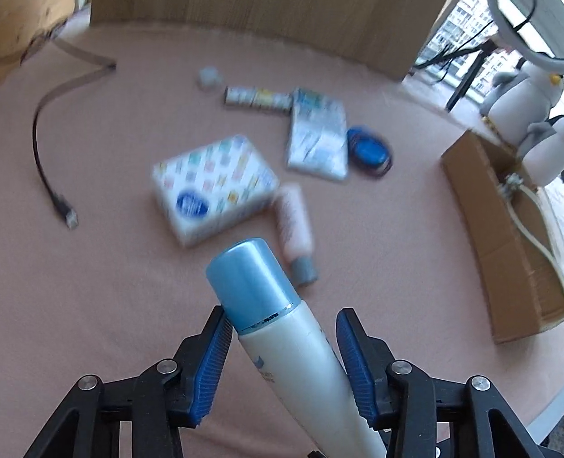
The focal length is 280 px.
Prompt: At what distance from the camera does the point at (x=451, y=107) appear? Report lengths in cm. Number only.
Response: 44.1

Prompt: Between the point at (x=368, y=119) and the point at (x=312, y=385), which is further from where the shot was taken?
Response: point at (x=368, y=119)

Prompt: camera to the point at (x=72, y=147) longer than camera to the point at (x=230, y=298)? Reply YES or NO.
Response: YES

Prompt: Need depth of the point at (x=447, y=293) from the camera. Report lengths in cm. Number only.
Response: 23.1

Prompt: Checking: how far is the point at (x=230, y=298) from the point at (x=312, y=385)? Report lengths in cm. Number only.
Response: 4.3

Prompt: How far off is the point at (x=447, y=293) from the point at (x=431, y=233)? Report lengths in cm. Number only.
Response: 6.5

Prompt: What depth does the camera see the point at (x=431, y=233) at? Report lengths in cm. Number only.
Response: 26.0

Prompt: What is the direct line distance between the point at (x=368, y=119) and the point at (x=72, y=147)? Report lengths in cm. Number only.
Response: 32.5

